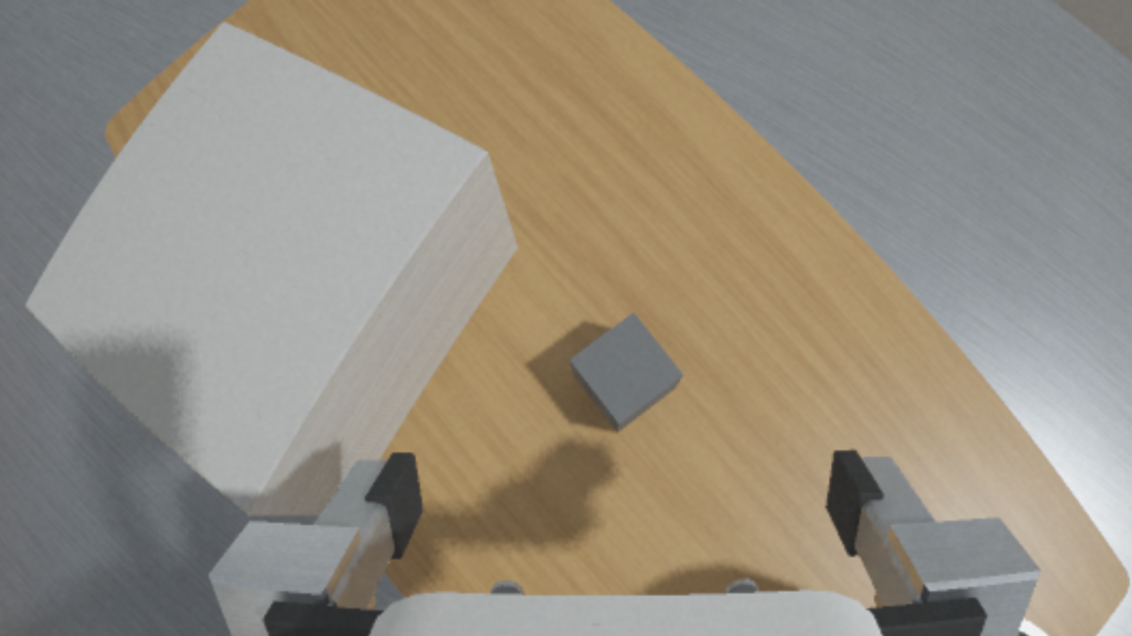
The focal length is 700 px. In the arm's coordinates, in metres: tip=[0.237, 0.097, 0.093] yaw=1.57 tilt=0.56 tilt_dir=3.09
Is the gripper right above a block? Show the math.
Block: at (625, 372)
Spot straight below the gripper: (616, 493)
Offset right in the picture ≈ 0.002 m
Offset up in the picture ≈ 0.039 m
Picture right, in the arm's axes = (cos(yaw), sin(yaw)) = (cos(1.57), sin(1.57)) = (0.001, 1.000)
Picture up, in the arm's axes = (-sin(yaw), cos(yaw)) = (-1.000, 0.001)
Move = offset right × picture right + offset up × picture up = 0.002 × (0.001, 1.000) + 0.039 × (-1.000, 0.001) = (-0.039, 0.002) m
Goal = tip + move = (0.237, 0.097) + (-0.039, 0.002) = (0.198, 0.099) m
Distance to move = √((-0.039)² + 0.002²) = 0.039 m
Lined up (within 0.02 m)? 0.039 ≥ 0.02, so no
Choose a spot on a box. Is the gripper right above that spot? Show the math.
Box: at (276, 269)
Spot straight below the gripper: (616, 493)
Offset right in the picture ≈ -0.098 m
Offset up in the picture ≈ 0.059 m
Picture right, in the arm's axes = (cos(yaw), sin(yaw)) = (cos(1.57), sin(1.57)) = (0.001, 1.000)
Picture up, in the arm's axes = (-sin(yaw), cos(yaw)) = (-1.000, 0.001)
Move = offset right × picture right + offset up × picture up = -0.098 × (0.001, 1.000) + 0.059 × (-1.000, 0.001) = (-0.059, -0.098) m
Goal = tip + move = (0.237, 0.097) + (-0.059, -0.098) = (0.178, -0.001) m
Distance to move = √((-0.059)² + (-0.098)²) = 0.114 m
Lined up (within 0.02 m)? 0.114 ≥ 0.02, so no
